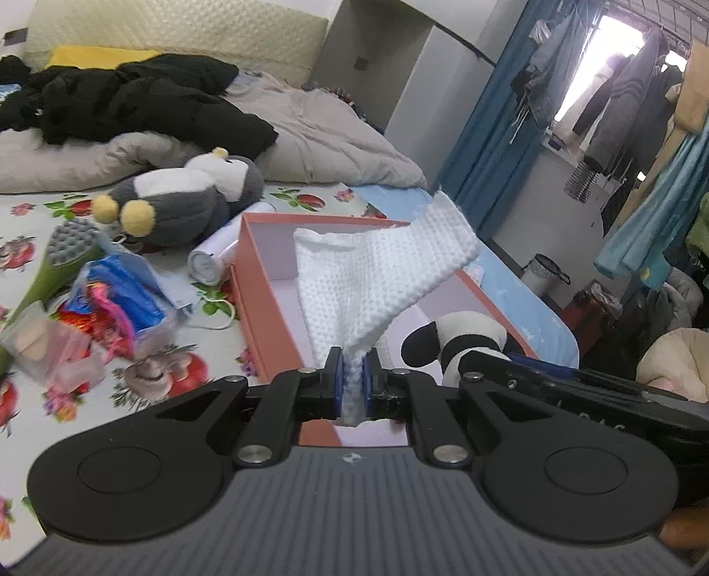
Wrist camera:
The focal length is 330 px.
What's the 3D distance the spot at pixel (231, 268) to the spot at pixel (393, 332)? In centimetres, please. 25.8 centimetres.
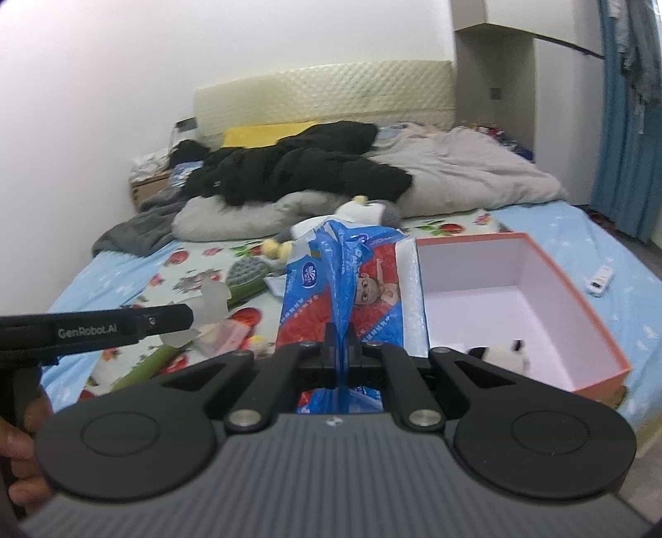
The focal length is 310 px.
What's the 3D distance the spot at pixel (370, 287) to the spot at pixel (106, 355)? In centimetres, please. 53.4 centimetres.
